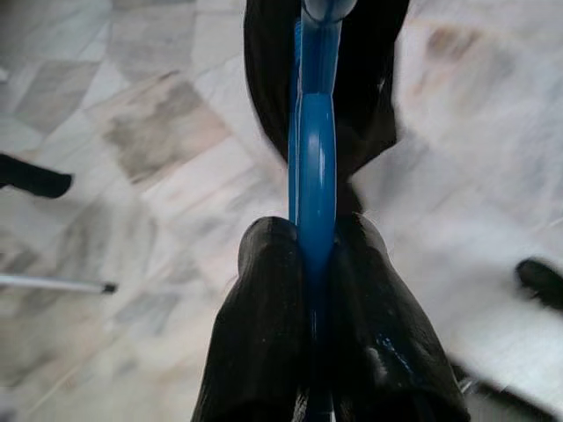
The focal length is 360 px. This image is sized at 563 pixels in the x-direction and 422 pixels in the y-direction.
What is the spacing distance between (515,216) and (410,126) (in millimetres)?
298

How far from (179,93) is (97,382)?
789 millimetres

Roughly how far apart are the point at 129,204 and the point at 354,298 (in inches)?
39.30

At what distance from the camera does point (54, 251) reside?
98.5 centimetres

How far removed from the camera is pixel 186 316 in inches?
33.73

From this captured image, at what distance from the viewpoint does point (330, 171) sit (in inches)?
3.28

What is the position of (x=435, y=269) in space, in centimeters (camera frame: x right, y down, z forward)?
(31.7, 12.4, 74.7)

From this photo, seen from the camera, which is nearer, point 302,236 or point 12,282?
point 302,236

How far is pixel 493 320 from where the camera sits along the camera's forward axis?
26.84 inches

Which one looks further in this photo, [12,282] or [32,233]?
[32,233]

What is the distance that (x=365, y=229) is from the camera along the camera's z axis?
8.5cm

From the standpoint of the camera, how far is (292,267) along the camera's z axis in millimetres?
71

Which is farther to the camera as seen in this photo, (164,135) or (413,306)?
(164,135)

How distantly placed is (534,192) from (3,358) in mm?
1357

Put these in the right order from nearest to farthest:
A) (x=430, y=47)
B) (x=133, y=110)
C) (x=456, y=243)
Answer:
(x=456, y=243) < (x=430, y=47) < (x=133, y=110)

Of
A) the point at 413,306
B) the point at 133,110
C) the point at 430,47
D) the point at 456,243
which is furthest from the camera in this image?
the point at 133,110

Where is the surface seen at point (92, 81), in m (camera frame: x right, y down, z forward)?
(-0.602, -0.404, 1.102)

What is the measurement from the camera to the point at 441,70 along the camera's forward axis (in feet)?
2.818

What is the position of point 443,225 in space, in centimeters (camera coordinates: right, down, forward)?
(34.2, 3.2, 76.5)

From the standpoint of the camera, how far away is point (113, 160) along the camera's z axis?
39.65 inches

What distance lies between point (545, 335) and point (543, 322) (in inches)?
0.91

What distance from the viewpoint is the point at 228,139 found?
36.81 inches

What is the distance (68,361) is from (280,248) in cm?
106.4
